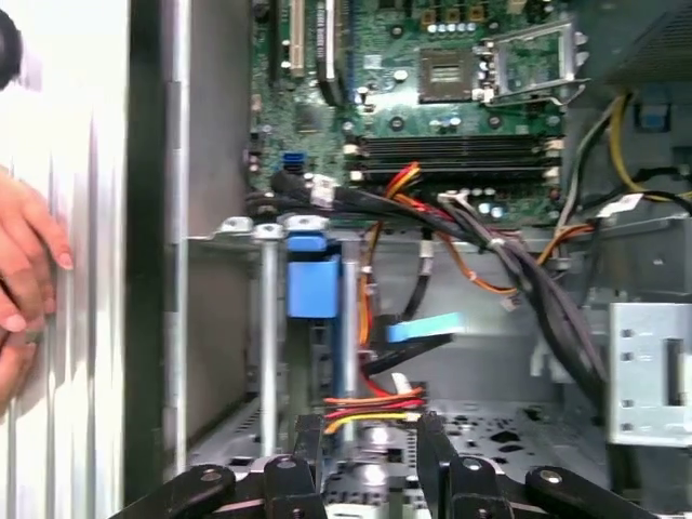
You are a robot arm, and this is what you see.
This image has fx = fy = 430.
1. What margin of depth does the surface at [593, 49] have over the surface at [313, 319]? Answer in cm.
8.0
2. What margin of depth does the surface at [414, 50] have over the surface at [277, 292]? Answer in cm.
12.8
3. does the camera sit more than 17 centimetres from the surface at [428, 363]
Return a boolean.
True
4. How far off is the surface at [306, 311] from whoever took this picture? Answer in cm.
20.1
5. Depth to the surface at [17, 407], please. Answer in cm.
39.1
